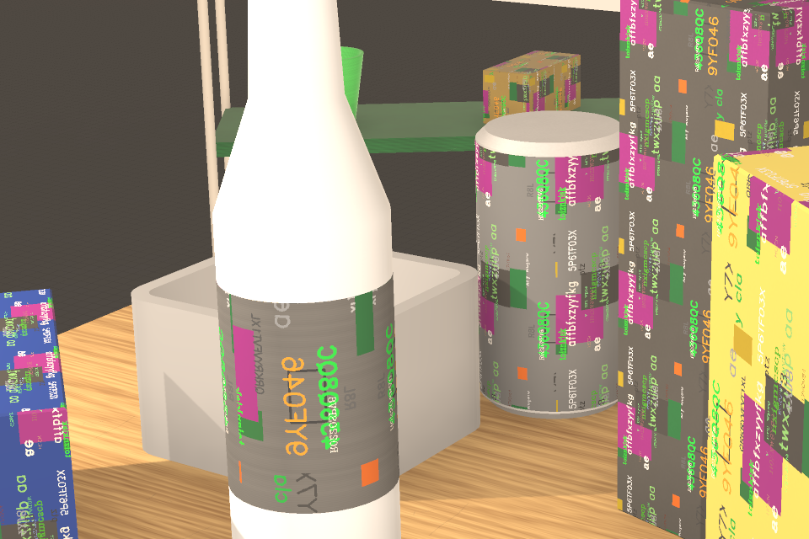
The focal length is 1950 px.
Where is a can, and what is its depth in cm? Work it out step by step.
Position in the image: (549, 262)
Edges: (547, 110), (547, 418)
Span in the image = 418 - 110 = 308 px
True span ≈ 13.3 cm
Depth = focal length * true span / span in the image = 1950 * 13.3 / 308 = 84.2 cm
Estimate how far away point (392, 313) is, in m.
0.660
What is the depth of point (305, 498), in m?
0.655
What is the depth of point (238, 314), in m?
0.644
